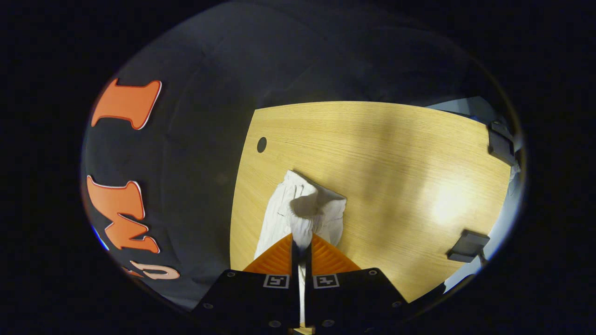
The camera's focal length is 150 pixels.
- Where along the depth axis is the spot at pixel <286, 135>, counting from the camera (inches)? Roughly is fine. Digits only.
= 15
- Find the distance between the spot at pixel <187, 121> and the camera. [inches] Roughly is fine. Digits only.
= 12
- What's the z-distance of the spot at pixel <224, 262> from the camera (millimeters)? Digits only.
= 561
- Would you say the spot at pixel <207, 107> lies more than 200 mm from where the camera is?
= Yes.
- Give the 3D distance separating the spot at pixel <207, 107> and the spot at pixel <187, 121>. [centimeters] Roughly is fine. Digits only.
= 8
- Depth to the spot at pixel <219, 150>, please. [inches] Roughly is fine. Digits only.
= 17
